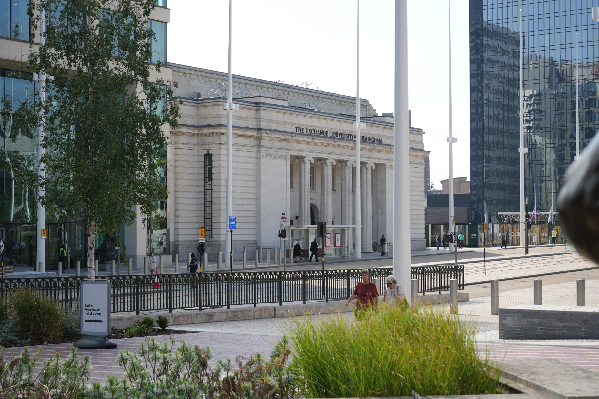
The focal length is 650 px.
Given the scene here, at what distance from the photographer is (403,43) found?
1473 centimetres

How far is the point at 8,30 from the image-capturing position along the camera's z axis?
35156 mm

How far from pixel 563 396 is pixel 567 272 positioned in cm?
3377

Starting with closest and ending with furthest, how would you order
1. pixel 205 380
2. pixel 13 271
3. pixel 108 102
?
pixel 205 380 < pixel 108 102 < pixel 13 271

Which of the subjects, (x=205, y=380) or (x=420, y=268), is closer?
(x=205, y=380)

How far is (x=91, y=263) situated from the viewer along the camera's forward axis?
675 inches

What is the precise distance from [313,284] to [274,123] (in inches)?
1410

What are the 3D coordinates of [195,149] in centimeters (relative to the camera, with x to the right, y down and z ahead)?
(-824, -395, 5147)

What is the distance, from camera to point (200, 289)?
57.7 ft

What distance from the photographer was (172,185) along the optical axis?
1970 inches

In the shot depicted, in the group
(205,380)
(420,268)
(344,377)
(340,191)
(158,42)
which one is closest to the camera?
(344,377)

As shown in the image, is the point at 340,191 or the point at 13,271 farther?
the point at 340,191

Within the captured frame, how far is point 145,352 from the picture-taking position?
24.7 ft

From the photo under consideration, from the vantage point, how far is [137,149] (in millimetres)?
16922

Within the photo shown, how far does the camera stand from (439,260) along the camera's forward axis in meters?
46.4

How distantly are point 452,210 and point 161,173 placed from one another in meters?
30.4

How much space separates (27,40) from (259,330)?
27.1 m

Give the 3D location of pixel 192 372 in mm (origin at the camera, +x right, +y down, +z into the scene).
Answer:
(-1094, 1775, 6672)

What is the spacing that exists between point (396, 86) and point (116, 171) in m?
7.28

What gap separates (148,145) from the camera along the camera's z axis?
16.8 meters

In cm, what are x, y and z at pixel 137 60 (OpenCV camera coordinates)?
(-428, -370, 1722)

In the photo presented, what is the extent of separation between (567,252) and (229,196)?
1288 inches

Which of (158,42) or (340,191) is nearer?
(158,42)
